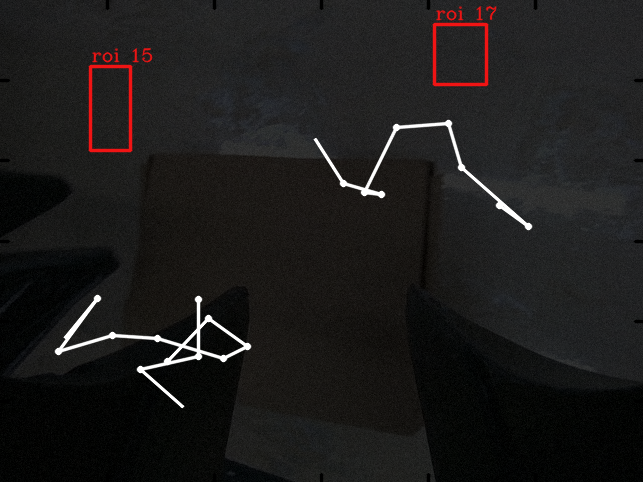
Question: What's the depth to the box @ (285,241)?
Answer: 22 cm

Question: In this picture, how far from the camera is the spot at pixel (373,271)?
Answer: 21 cm

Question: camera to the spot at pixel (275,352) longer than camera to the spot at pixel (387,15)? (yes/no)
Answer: no

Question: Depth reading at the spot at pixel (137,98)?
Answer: 31 cm

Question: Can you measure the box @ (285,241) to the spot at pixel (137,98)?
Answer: 19 cm

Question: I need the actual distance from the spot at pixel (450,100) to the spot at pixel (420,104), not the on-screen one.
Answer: 2 cm

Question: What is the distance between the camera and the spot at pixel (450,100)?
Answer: 25 cm

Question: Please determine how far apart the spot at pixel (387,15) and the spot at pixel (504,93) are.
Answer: 9 cm

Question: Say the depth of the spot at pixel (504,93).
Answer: 24 cm

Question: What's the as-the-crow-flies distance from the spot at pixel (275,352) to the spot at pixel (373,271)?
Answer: 7 cm

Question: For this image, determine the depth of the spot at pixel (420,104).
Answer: 25 cm

